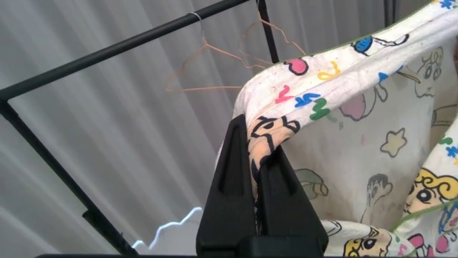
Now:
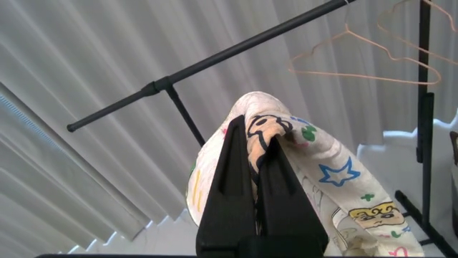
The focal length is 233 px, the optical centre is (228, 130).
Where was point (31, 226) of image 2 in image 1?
out of view
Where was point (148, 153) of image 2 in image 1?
[16, 211]
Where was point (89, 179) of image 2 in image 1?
out of view
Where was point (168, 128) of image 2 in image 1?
[47, 174]
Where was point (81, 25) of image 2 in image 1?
out of view
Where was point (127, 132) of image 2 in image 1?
out of view
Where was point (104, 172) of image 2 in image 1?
out of view
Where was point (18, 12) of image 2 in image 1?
out of view
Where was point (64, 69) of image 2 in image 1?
out of view
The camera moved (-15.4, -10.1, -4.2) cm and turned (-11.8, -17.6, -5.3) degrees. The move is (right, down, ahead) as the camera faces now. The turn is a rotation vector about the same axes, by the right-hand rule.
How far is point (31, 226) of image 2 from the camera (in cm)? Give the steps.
Same point in image 1: out of view, so can't triangulate
Estimated depth ≈ 176.9 cm
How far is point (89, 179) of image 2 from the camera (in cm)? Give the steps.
Same point in image 1: out of view, so can't triangulate
Estimated depth ≈ 156.9 cm
